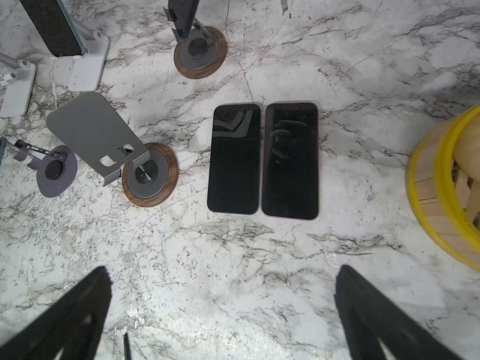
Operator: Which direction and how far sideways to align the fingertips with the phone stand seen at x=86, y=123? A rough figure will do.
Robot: 15 cm to the left
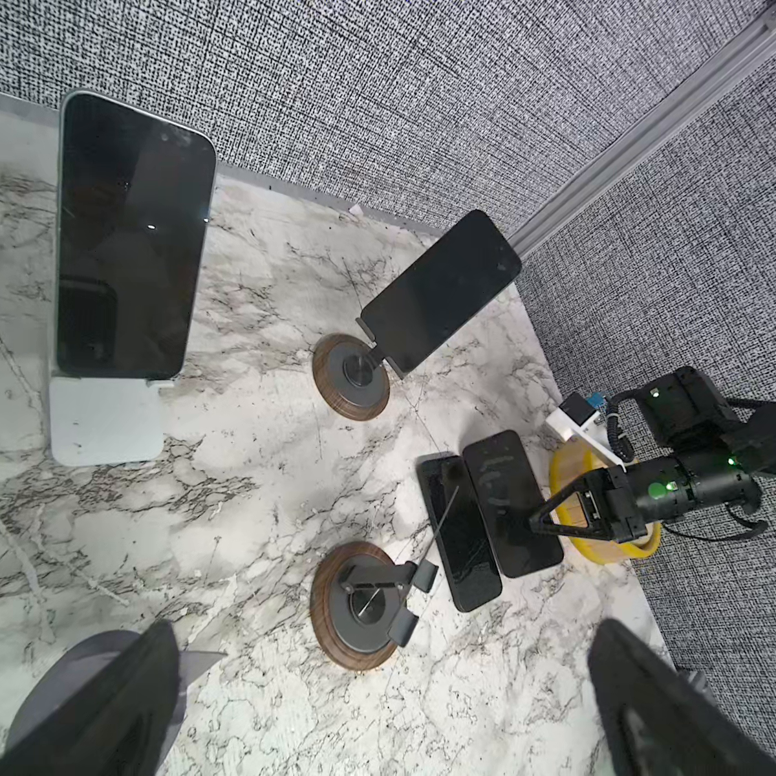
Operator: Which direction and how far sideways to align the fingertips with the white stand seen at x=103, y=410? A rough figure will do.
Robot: 19 cm to the left
